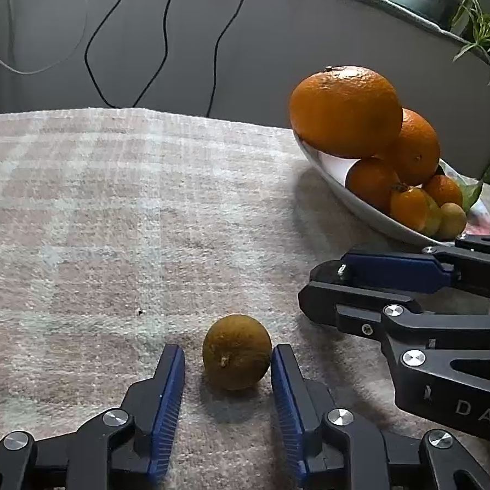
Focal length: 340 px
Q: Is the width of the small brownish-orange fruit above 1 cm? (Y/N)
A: Y.
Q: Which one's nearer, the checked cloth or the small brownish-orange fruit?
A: The small brownish-orange fruit.
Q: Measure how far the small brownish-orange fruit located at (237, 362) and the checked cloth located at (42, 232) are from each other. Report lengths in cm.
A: 11.8 cm.
